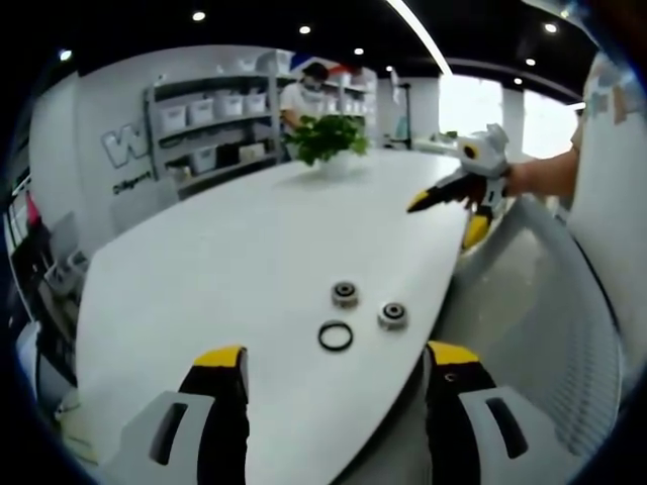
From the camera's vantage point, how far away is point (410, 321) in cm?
27.6

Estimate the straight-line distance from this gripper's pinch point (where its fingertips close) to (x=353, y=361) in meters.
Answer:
0.14

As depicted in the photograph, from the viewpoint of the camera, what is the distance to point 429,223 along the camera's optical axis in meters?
0.52

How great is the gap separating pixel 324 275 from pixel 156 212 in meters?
1.14

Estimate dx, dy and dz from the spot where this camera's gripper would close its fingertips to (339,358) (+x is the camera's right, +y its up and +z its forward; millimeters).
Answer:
(6, -75, 124)

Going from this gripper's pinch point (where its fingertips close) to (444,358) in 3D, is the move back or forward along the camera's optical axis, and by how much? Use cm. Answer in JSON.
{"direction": "back", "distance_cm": 2.9}

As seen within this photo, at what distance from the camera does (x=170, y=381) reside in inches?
7.51

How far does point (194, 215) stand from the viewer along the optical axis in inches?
27.62

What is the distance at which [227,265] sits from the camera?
418mm

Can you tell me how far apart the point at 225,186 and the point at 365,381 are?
44.48 inches

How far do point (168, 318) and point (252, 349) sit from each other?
189 mm

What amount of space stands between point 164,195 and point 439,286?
1335 mm

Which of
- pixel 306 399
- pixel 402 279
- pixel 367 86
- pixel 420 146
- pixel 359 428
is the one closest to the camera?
pixel 359 428

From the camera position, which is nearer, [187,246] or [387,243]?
[387,243]

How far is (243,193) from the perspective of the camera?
2.823ft

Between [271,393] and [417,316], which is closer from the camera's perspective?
[271,393]

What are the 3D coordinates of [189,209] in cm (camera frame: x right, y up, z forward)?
(-61.8, 17.0, 78.1)

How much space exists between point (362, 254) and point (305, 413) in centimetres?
30.9

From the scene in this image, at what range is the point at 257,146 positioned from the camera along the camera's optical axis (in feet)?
7.71

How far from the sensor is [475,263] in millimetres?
306

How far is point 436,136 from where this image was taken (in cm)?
342.7

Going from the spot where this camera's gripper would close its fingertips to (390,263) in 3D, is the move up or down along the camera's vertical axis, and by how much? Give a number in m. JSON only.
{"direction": "up", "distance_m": 0.032}

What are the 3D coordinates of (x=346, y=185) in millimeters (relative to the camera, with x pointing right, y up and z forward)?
(58, 252, 829)

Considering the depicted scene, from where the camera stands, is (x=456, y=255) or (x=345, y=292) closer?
(x=345, y=292)

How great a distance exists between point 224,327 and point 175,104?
272.5 cm

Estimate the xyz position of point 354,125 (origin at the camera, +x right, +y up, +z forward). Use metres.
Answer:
(0.098, 0.532, 0.821)

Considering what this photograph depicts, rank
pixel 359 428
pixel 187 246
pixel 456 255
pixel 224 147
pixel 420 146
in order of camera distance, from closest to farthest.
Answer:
pixel 359 428 → pixel 456 255 → pixel 187 246 → pixel 224 147 → pixel 420 146
